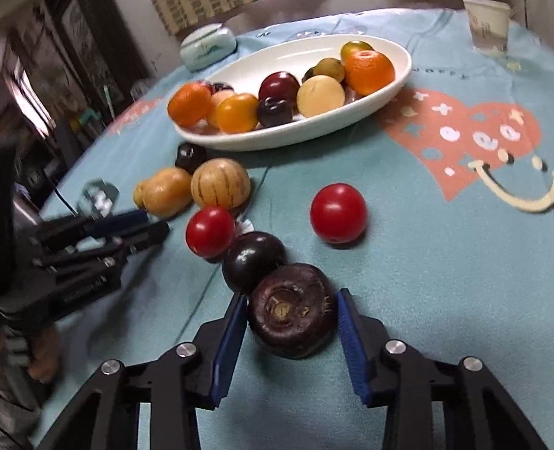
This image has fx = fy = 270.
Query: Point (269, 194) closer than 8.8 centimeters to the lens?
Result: no
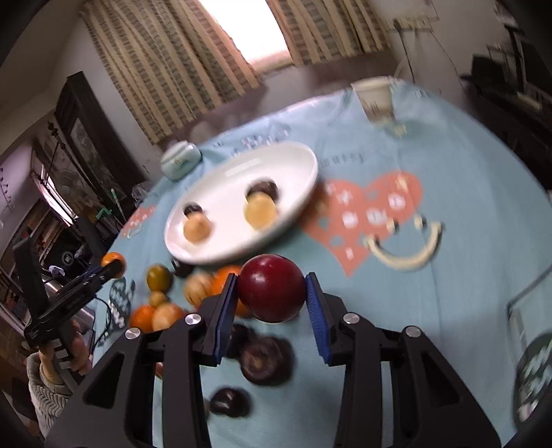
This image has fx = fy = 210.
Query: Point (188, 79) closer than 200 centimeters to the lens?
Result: yes
